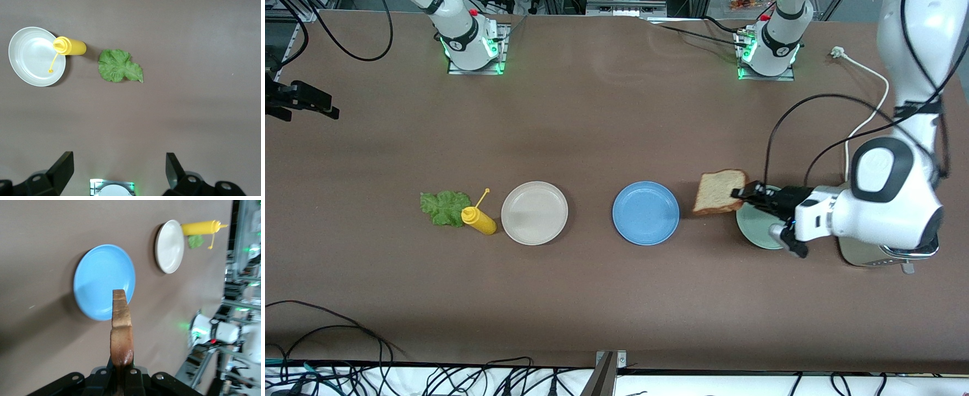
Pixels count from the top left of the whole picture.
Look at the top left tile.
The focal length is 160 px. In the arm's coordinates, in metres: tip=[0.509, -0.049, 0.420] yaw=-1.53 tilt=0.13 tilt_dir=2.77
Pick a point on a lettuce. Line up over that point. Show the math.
Lettuce: at (119, 66)
Spot straight below the gripper: (133, 87)
Gap right in the picture ≈ -0.047 m
Gap up in the picture ≈ 0.076 m
Picture right, in the arm's axes = (cos(yaw), sin(yaw)) = (cos(-1.53), sin(-1.53)) = (0.041, -0.999)
Picture up, in the arm's axes = (-sin(yaw), cos(yaw)) = (0.999, 0.041)
Move = gap right × picture right + gap up × picture up = -0.047 × (0.041, -0.999) + 0.076 × (0.999, 0.041) = (0.074, 0.050) m
Target = tip + move = (0.509, -0.049) + (0.074, 0.050) = (0.583, 0.001) m
Distance to move = √(0.074² + 0.050²) = 0.089 m
Lined up to begin with (within 0.02 m)? 0.089 ≥ 0.02, so no
